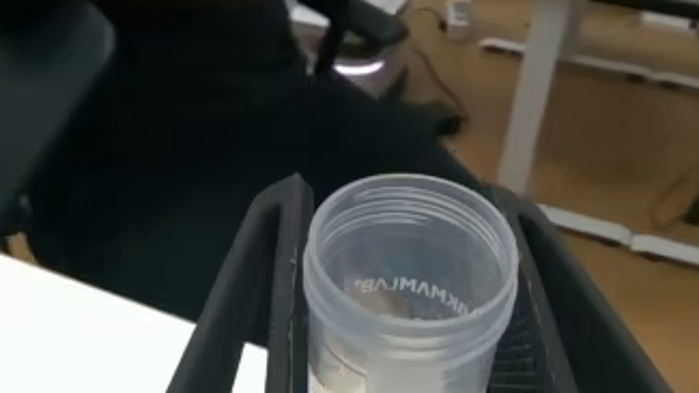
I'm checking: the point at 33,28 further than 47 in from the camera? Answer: No
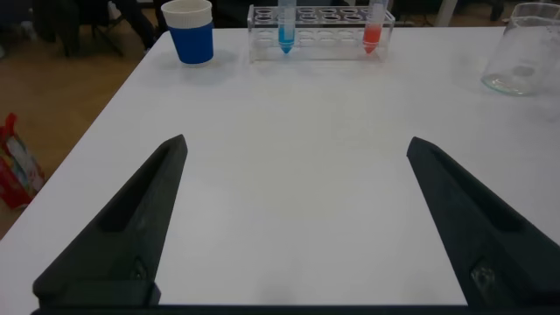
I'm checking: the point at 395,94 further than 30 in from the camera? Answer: No
